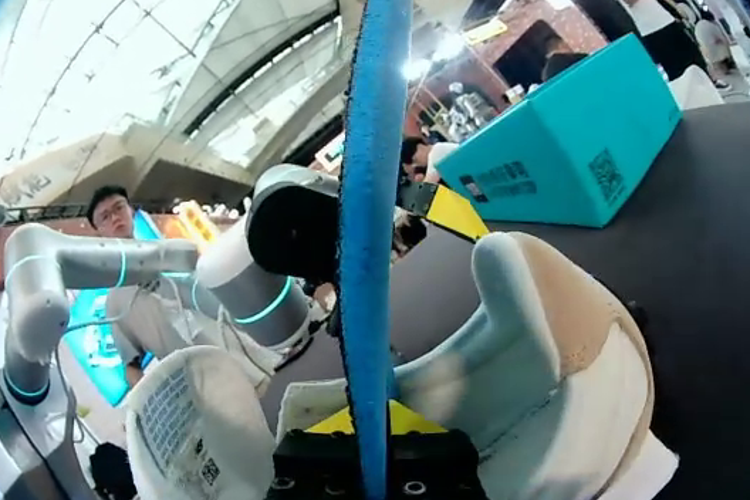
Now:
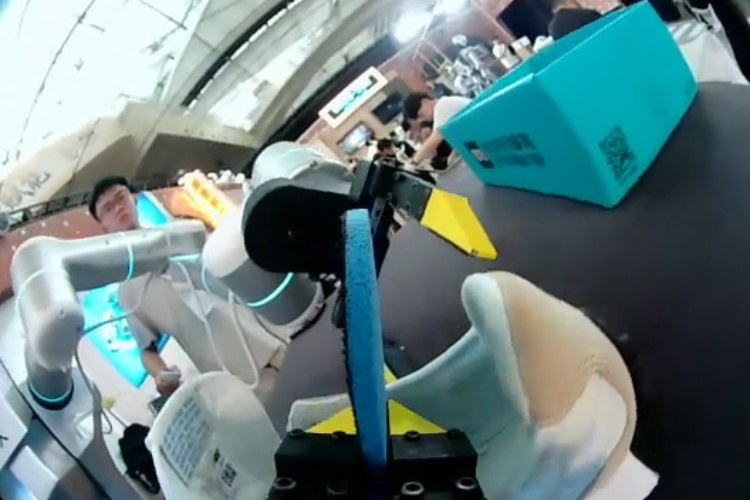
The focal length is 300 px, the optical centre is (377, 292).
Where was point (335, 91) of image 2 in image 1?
[333, 134]
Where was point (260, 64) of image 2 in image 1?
[262, 101]
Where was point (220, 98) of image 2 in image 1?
[221, 132]
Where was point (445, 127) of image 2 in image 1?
[441, 162]
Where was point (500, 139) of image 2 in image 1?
[495, 170]
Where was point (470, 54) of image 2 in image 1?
[466, 102]
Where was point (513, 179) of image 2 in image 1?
[506, 211]
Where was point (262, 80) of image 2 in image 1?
[262, 117]
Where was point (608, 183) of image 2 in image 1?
[598, 204]
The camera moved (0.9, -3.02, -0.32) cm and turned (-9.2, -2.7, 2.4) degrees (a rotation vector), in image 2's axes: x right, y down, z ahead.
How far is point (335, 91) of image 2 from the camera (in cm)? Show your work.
In image 1: (333, 134)
Lens distortion: too large to triangulate
Depth by eye ≈ 574.2 cm
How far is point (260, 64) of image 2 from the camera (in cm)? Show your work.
In image 1: (262, 101)
Lens distortion: too large to triangulate
Depth by eye ≈ 434.9 cm
